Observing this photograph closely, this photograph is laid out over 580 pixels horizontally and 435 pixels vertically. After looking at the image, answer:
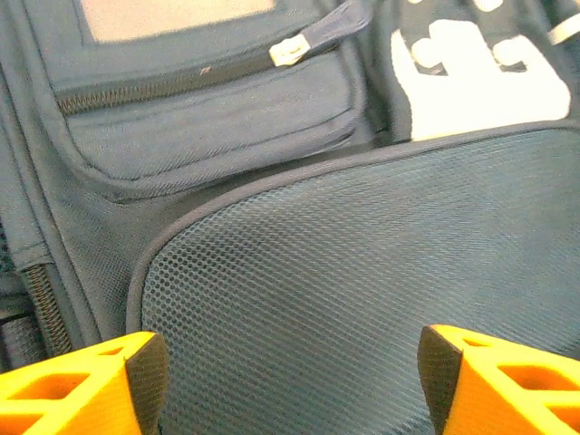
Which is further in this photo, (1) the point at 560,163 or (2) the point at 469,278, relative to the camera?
(1) the point at 560,163

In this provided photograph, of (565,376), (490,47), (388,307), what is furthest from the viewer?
(490,47)

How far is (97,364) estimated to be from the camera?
0.072 metres

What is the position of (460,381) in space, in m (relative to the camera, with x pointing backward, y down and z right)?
(-0.073, 0.035, 0.037)

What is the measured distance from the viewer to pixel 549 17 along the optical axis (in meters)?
0.208

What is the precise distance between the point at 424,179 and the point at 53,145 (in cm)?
14.1

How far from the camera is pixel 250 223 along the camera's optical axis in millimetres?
121

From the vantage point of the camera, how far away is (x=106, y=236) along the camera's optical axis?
123 mm

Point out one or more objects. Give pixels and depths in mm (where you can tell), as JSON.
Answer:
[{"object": "closed zipper", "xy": [163, 86], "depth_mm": 134}, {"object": "mesh pocket", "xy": [363, 272]}]

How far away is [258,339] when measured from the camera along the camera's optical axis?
0.369 ft

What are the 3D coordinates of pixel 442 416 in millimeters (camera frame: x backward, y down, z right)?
(-82, 47, 37)

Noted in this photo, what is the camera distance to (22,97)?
0.426 ft

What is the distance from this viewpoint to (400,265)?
0.129m

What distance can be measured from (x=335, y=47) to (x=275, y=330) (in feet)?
0.412

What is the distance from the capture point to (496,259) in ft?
0.465

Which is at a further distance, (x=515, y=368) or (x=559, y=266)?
(x=559, y=266)

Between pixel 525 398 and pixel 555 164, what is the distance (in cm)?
14.8

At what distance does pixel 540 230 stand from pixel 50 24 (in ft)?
0.707
